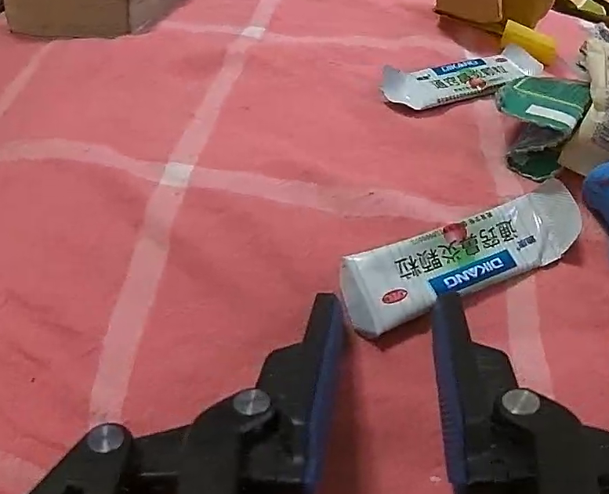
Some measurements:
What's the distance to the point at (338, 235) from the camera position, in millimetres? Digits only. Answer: 135
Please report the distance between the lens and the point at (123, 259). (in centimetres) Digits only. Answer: 13.1
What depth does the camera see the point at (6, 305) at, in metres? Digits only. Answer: 0.120
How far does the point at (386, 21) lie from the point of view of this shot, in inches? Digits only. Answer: 8.7
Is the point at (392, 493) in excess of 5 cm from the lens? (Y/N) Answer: Y
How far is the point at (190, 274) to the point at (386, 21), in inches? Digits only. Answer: 6.5
